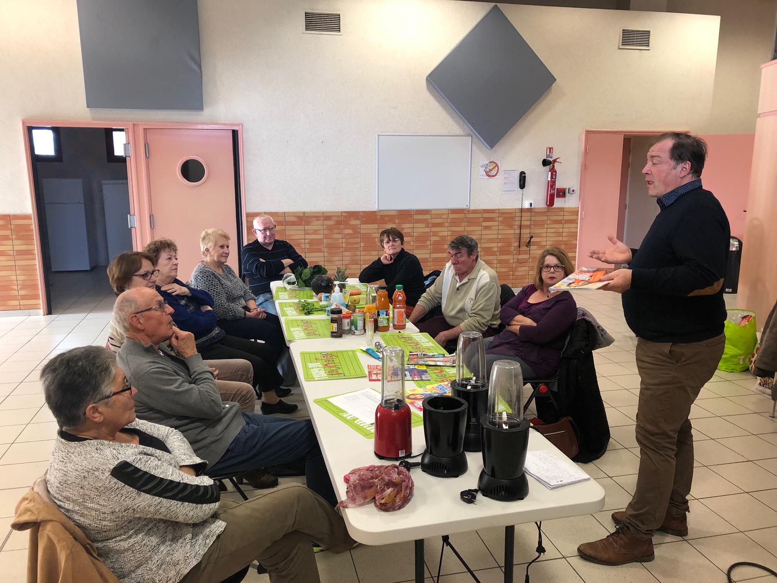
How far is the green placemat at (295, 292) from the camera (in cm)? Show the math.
Edge pixels: (273, 292), (313, 292)
Actual size: about 31.6 cm
Size in pixels = 313 - 273 = 40 px
Focal length: about 570 px
Distance from the camera = focal length * actual size / size in pixels = 570 * 31.6 / 40 = 450.3 cm
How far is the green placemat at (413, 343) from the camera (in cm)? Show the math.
Edge pixels: (380, 335), (446, 353)
Actual size: about 37.6 cm
Size in pixels = sqrt((446 - 380)^2 + (353 - 335)^2) = 68 px
Distance from the camera = focal length * actual size / size in pixels = 570 * 37.6 / 68 = 315.2 cm
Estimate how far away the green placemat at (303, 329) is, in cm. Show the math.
Edge pixels: (284, 330), (329, 326)
Actual size: about 28.0 cm
Size in pixels = sqrt((329 - 284)^2 + (330 - 326)^2) = 45 px
Distance from the camera = focal length * actual size / size in pixels = 570 * 28.0 / 45 = 354.7 cm
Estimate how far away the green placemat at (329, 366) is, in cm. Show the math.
Edge pixels: (301, 366), (361, 364)
Actual size: about 28.9 cm
Size in pixels = sqrt((361 - 301)^2 + (366 - 364)^2) = 60 px
Distance from the camera = focal length * actual size / size in pixels = 570 * 28.9 / 60 = 274.6 cm
